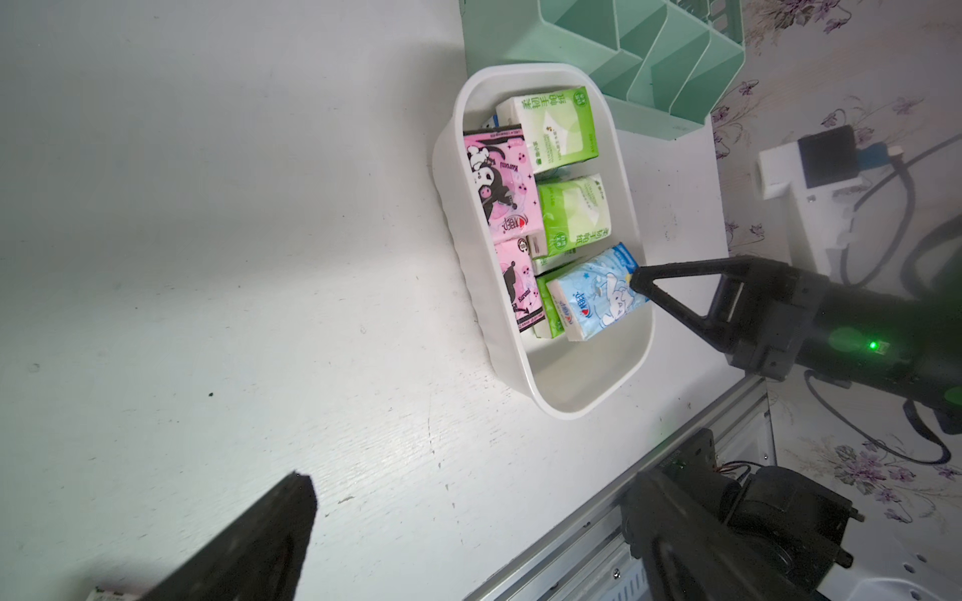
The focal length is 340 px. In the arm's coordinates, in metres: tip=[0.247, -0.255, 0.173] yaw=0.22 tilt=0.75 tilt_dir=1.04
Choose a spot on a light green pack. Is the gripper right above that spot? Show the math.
Light green pack: pixel (556, 119)
Where the gripper would land: (348, 387)
Error right in the picture ≈ 0.136 m
Error up in the picture ≈ 0.187 m
Picture right, in the arm's axes = (cos(yaw), sin(yaw)) = (cos(0.22), sin(0.22)) = (0.976, 0.218)
Picture up, in the arm's axes = (-sin(yaw), cos(yaw)) = (-0.218, 0.976)
Move = error right × picture right + error up × picture up = 0.136 × (0.976, 0.218) + 0.187 × (-0.218, 0.976) = (0.092, 0.212) m
New position = tip + move = (0.247, -0.255) + (0.092, 0.212) = (0.339, -0.043) m
Distance to move = √(0.092² + 0.212²) = 0.231 m
Lined up (within 0.02 m)? 0.231 ≥ 0.02, so no
